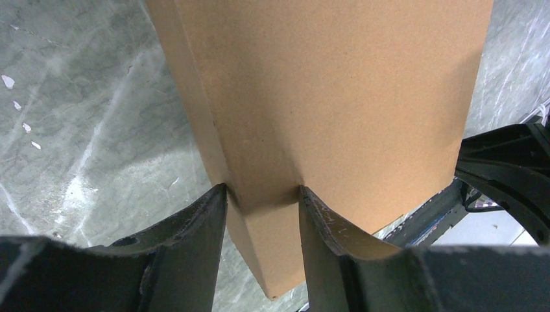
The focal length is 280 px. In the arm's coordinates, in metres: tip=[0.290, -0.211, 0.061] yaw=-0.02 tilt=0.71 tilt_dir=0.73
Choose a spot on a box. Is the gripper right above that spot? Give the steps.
Box: pixel (325, 84)
Going straight down, the gripper lands at: (262, 190)
Gap right in the picture: about 0.027 m
Gap up in the picture: about 0.055 m
Picture right, in the arm's axes = (cos(yaw), sin(yaw)) = (cos(-0.02), sin(-0.02)) = (1.000, -0.020)
Picture up, in the arm's axes = (-sin(yaw), cos(yaw)) = (0.020, 1.000)
Move = gap right * picture right + gap up * picture up = 0.027 * (1.000, -0.020) + 0.055 * (0.020, 1.000) = (0.028, 0.054) m
Goal = tip + move = (0.290, -0.211) + (0.028, 0.054) = (0.318, -0.157) m
Distance to move = sqrt(0.028^2 + 0.054^2) = 0.061 m
Lined up (within 0.02 m)? 0.061 >= 0.02, so no
